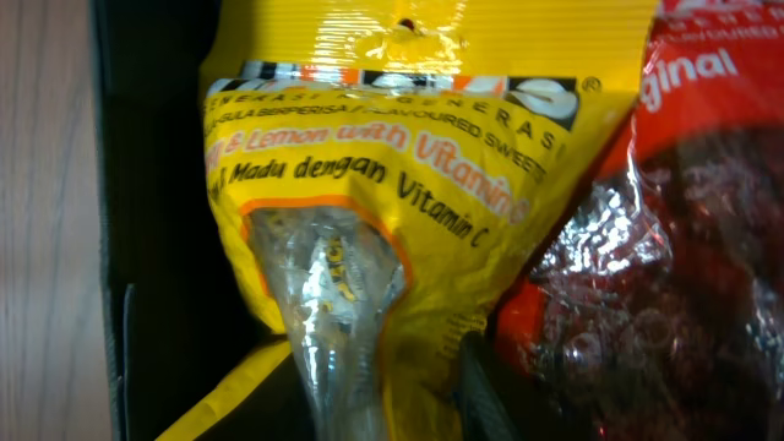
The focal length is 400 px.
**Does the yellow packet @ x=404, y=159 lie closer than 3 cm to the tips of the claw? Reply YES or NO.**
NO

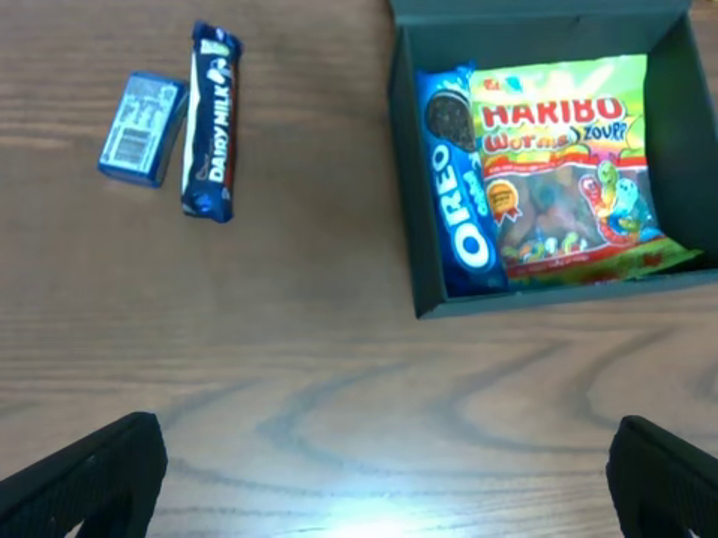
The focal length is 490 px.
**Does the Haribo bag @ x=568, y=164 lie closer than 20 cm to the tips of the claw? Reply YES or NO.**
NO

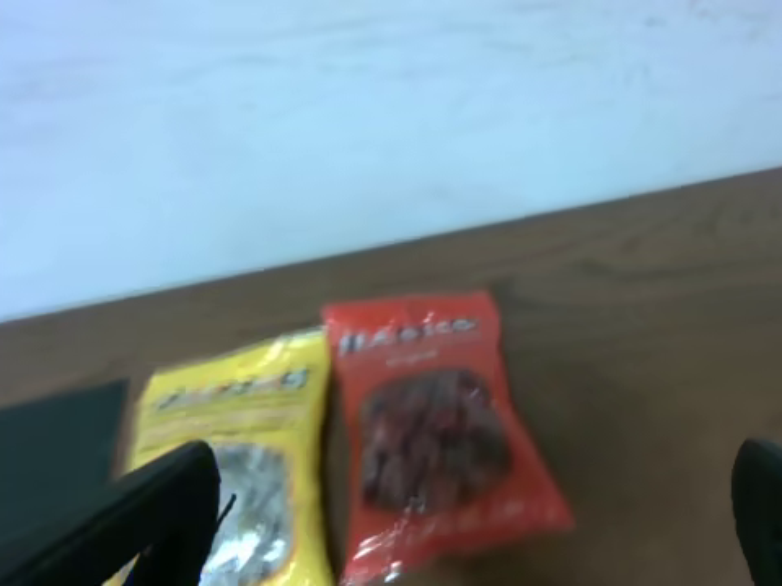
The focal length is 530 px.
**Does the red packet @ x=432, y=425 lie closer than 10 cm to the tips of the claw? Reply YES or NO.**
NO

